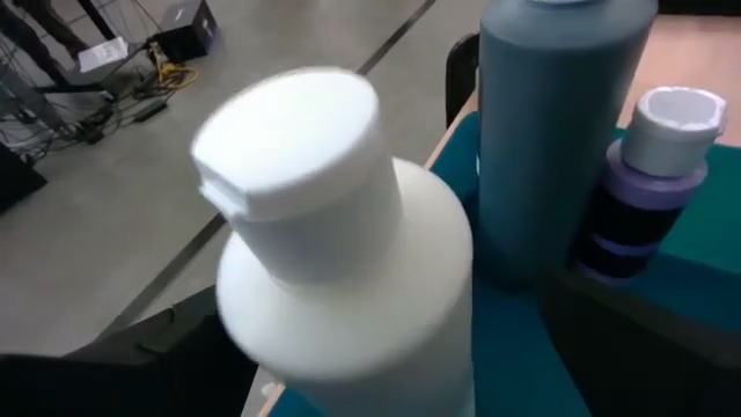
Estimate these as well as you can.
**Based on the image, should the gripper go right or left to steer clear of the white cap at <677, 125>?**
left

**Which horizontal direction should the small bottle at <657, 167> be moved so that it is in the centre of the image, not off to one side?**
left

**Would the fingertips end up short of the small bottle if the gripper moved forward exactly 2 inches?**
no

